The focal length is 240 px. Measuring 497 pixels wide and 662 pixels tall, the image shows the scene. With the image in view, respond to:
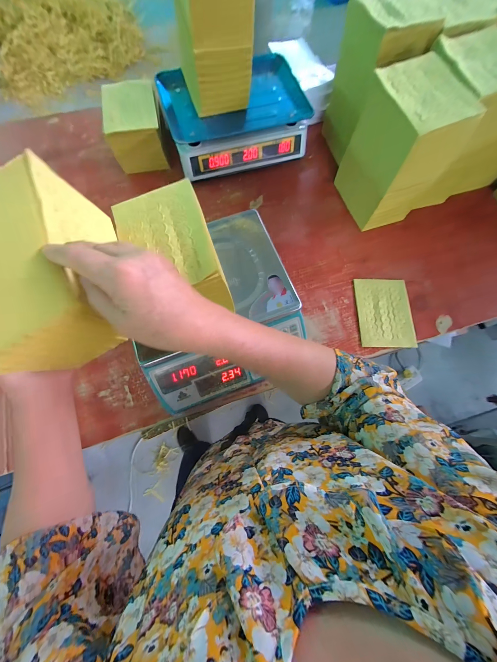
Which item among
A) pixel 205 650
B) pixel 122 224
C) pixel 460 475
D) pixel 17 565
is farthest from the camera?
pixel 122 224

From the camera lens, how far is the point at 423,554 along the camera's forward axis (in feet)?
0.484

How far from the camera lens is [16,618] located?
0.706 ft

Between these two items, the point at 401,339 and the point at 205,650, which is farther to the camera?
the point at 401,339

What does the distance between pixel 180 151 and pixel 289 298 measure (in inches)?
17.35

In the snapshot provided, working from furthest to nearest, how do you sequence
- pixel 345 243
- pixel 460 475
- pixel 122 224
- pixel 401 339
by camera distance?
pixel 345 243, pixel 401 339, pixel 122 224, pixel 460 475

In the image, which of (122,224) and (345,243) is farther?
(345,243)

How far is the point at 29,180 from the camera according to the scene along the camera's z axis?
222 mm

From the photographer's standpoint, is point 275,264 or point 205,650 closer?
point 205,650

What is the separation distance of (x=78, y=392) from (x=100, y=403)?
53 millimetres

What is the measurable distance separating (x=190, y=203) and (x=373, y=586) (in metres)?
0.409

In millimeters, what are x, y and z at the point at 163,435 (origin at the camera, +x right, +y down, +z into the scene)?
(-437, 535, 1228)

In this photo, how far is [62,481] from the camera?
274 mm

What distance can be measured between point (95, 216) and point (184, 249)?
0.373ft

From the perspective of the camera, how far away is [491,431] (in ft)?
3.191

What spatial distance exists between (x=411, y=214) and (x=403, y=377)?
1.087 m

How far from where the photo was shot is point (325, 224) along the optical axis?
23.33 inches

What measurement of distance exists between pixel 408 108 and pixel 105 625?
2.517ft

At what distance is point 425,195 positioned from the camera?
52.1 cm

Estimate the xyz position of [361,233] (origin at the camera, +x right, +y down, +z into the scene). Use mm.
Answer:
(276, -239, 585)

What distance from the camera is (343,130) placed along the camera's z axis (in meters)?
0.581

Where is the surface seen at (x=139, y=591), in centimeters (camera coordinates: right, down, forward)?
(-9.4, 22.6, 20.7)

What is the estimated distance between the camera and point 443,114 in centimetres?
38.1
